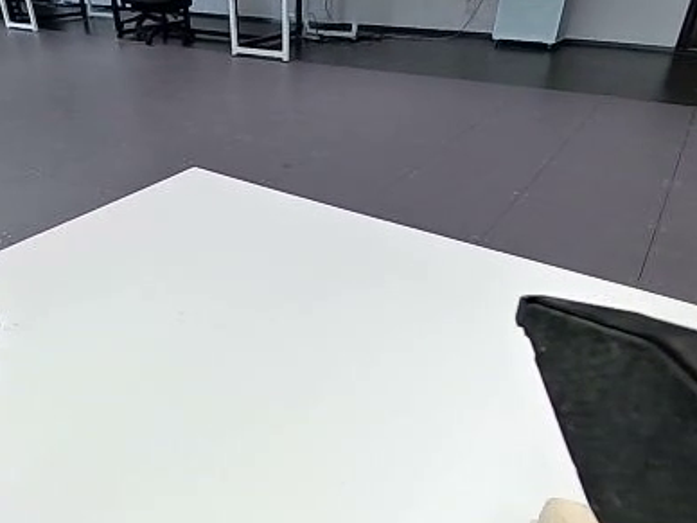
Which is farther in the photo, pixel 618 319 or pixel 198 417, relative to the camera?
pixel 198 417

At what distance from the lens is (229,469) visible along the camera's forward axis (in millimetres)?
271

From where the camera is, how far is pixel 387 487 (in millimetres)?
267

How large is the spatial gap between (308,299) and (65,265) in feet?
0.718

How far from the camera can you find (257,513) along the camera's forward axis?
248 mm

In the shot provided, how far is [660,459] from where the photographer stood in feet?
0.225

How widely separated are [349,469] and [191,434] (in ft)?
0.297

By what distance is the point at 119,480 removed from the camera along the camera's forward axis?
0.850 feet

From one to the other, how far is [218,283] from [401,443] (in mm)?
216

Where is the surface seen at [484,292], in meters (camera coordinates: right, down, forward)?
(0.107, 0.025, 0.445)

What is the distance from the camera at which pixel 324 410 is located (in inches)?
12.42

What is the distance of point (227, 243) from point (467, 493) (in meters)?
0.323

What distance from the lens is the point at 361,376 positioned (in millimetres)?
345

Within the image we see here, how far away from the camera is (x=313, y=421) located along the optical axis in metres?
0.307

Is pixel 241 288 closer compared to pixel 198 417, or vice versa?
pixel 198 417

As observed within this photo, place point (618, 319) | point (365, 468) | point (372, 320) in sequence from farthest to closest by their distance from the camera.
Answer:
point (372, 320) → point (365, 468) → point (618, 319)

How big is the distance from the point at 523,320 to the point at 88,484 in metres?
0.247

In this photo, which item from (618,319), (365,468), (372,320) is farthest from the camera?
(372,320)

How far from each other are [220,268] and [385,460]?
0.243 metres

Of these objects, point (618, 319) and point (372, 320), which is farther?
point (372, 320)

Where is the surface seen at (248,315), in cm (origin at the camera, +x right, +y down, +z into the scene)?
(-7.5, 4.0, 40.2)

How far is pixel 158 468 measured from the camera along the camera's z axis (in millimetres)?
268

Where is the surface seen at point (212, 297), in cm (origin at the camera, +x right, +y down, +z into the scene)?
(-10.8, 2.8, 42.3)
